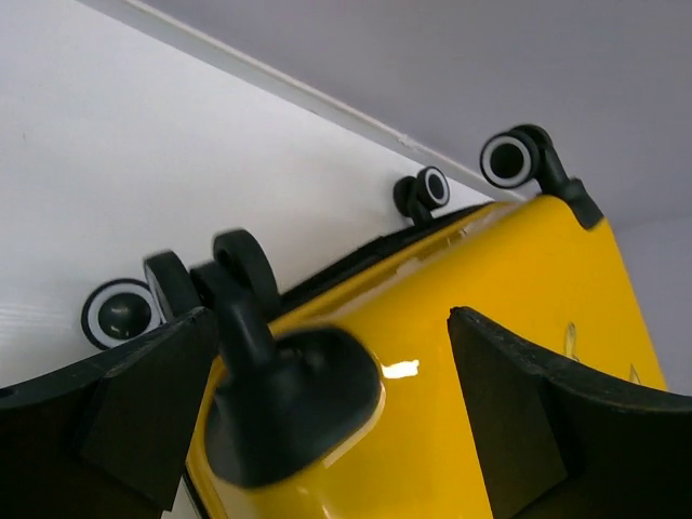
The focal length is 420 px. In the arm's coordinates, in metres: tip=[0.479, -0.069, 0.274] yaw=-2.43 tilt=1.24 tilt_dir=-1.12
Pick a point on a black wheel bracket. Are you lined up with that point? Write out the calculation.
Black wheel bracket: pixel (287, 400)
Going straight down, the gripper lands at: (265, 326)
Offset right in the image ≈ 0.007 m
Offset up in the image ≈ -0.031 m
Image right, in the arm's axes = (cos(yaw), sin(yaw)) = (cos(-2.43), sin(-2.43)) = (-0.757, -0.653)
Image up, in the arm's axes = (-sin(yaw), cos(yaw)) = (0.653, -0.757)
Move = offset right × image right + offset up × image up = 0.007 × (-0.757, -0.653) + (-0.031) × (0.653, -0.757) = (-0.026, 0.019) m
Target = tip + move = (0.479, -0.069) + (-0.026, 0.019) = (0.453, -0.050) m
Length of the move = √((-0.026)² + 0.019²) = 0.032 m
Lined up (within 0.02 m)? 0.032 ≥ 0.02, so no
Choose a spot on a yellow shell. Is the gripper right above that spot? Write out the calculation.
Yellow shell: pixel (428, 406)
Going straight down, the gripper lands at: (265, 326)
Offset right in the image ≈ 0.086 m
Offset up in the image ≈ -0.037 m
Image right, in the arm's axes = (cos(yaw), sin(yaw)) = (cos(-2.43), sin(-2.43)) = (-0.757, -0.653)
Image up, in the arm's axes = (-sin(yaw), cos(yaw)) = (0.653, -0.757)
Move = offset right × image right + offset up × image up = 0.086 × (-0.757, -0.653) + (-0.037) × (0.653, -0.757) = (-0.089, -0.028) m
Target = tip + move = (0.479, -0.069) + (-0.089, -0.028) = (0.390, -0.097) m
Length of the move = √((-0.089)² + (-0.028)²) = 0.093 m
Lined up (within 0.02 m)? 0.093 ≥ 0.02, so no
